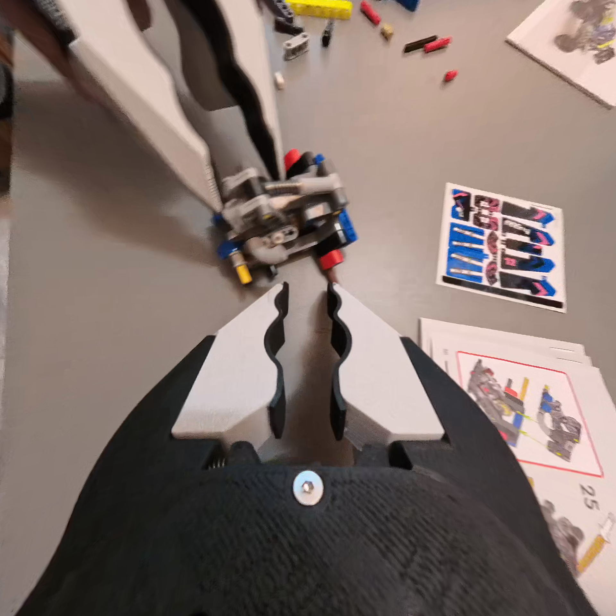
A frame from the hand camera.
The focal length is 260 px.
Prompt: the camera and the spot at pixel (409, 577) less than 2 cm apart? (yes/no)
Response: No

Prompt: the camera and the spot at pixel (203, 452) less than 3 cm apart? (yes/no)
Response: No

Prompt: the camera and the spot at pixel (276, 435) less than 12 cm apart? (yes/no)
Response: Yes

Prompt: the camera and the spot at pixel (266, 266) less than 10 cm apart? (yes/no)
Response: No

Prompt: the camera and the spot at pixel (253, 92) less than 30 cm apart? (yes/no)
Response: Yes

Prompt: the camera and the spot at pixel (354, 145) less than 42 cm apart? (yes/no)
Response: Yes

